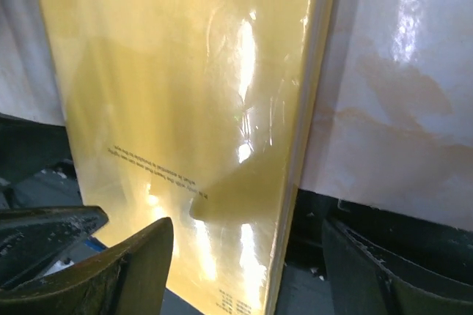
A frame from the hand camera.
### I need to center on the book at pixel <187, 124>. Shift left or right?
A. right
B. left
B.

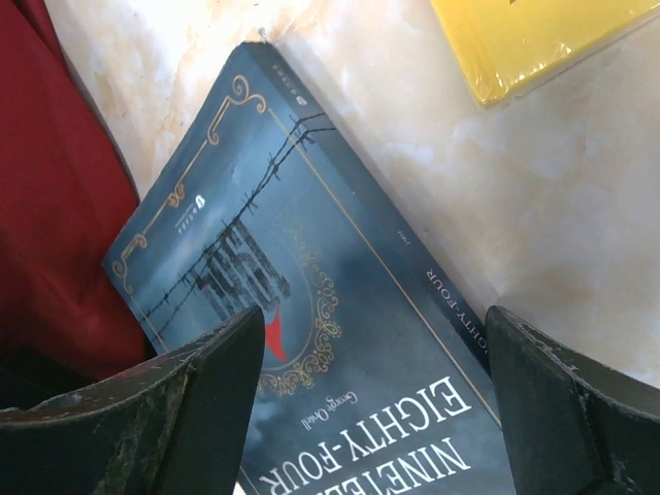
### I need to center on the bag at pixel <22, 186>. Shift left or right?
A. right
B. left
B.

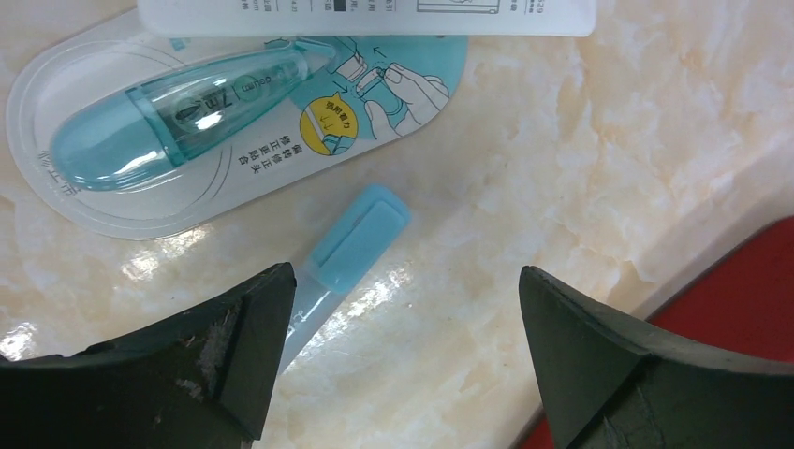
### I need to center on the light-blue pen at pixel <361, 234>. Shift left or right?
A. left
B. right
A.

